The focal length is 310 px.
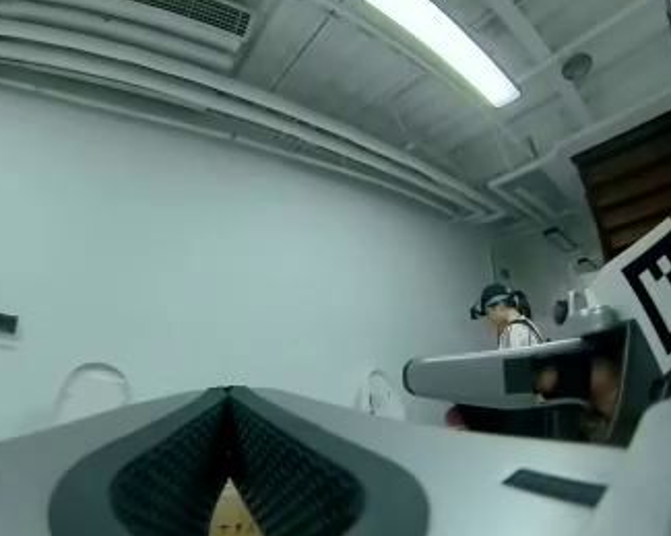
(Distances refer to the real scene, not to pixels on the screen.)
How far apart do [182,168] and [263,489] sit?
82.01 inches

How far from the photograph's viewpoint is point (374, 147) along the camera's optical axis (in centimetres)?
227.5

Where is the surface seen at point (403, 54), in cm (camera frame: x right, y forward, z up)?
(53.2, 187.3, 136.3)

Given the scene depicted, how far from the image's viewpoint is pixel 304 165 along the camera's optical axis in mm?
2458

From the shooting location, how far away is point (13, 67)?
1035 millimetres

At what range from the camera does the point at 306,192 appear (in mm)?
2406

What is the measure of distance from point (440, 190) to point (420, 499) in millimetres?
3216

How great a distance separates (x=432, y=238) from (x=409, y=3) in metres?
2.415

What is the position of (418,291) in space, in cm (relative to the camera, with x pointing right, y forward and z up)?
(76.0, 302.0, -21.9)

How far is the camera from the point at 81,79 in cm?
132.7

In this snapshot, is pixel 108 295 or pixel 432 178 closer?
pixel 108 295

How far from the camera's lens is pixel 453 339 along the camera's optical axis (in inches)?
128.01

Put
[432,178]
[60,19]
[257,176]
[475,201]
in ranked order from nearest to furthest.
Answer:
[60,19] → [257,176] → [432,178] → [475,201]

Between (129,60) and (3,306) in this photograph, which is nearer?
(3,306)

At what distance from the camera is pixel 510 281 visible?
438.1 cm

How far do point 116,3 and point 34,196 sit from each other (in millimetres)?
1201

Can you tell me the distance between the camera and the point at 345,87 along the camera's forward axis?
2160mm

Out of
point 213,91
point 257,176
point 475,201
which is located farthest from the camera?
point 475,201

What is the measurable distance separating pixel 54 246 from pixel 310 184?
188.0 cm

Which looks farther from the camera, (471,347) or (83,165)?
(471,347)

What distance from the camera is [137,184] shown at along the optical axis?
157.4 cm

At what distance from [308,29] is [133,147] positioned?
134.6cm

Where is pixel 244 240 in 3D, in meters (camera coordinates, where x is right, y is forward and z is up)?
(-0.582, 1.982, 0.180)
